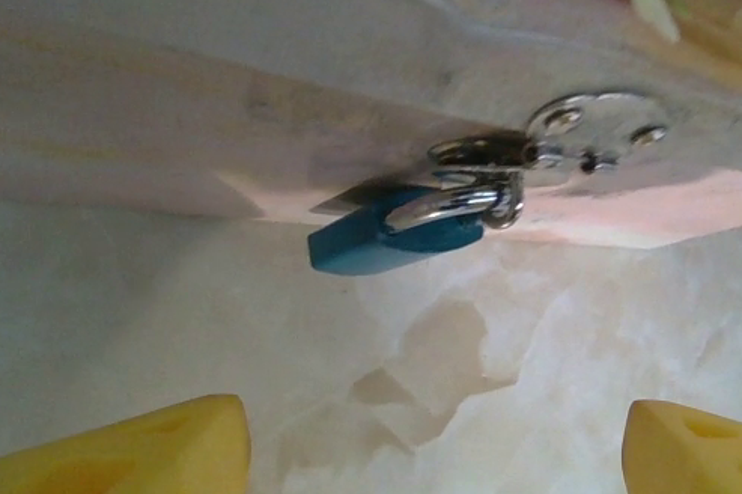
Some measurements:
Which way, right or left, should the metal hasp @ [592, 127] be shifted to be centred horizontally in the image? left
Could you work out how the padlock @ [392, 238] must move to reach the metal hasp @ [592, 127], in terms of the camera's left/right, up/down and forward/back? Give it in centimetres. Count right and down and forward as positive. (2.7, -1.5, -2.6)
